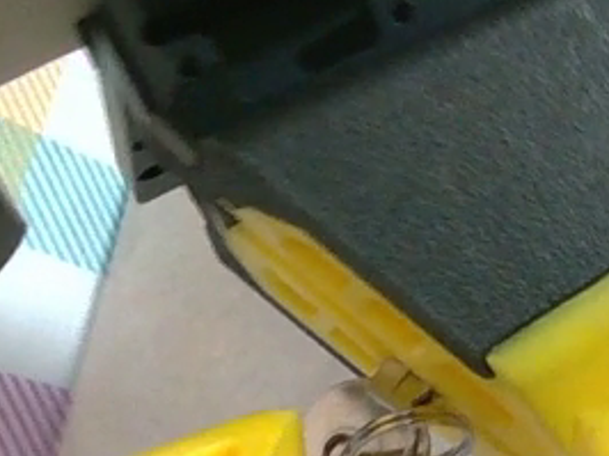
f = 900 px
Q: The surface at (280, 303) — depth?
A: About 13.2 centimeters.
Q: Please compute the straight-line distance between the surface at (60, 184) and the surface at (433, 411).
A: Around 64.5 centimeters.
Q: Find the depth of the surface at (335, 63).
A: Around 10.4 centimeters.
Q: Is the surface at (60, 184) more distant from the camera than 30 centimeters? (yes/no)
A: Yes
